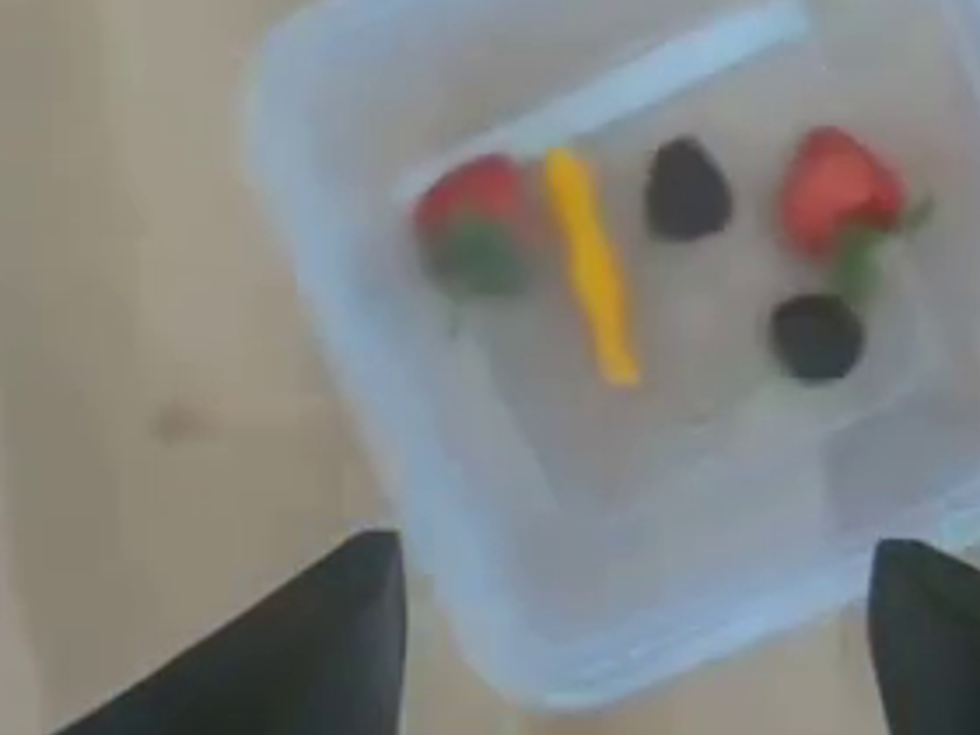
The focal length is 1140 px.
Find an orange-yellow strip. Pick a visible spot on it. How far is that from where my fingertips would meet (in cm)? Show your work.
Where the fingertips would meet: at (656, 615), depth ≈ 10.9 cm
Orange-yellow strip: at (589, 267), depth ≈ 32.5 cm
Ahead = object depth − fingertip depth = 32.5 − 10.9 = 21.6 cm
Right of the fingertips ≈ 0.2 cm
Down from the fingertips ≈ -6.2 cm
Total distance = √(ahead² + right² + down²) = √(21.6² + 0.2² + (-6.2)²) = 22.5 cm
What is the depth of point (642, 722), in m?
0.336
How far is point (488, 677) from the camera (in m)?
0.330
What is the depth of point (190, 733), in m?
0.067
